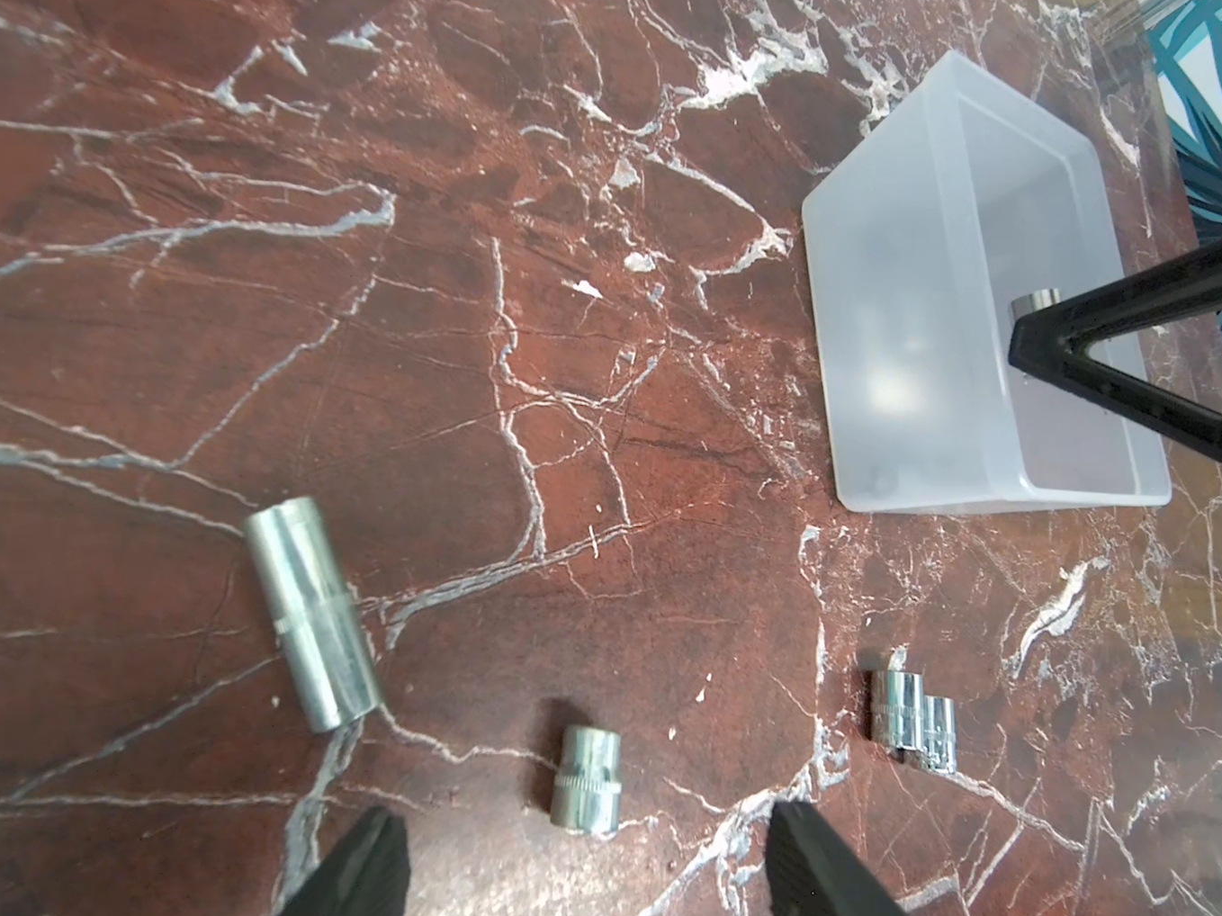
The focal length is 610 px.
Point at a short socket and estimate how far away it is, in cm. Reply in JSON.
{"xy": [589, 780], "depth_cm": 15.7}
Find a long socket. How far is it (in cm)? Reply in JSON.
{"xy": [317, 615], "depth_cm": 13.3}
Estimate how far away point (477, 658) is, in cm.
16.4
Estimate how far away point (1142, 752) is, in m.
0.331
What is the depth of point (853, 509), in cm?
24.2
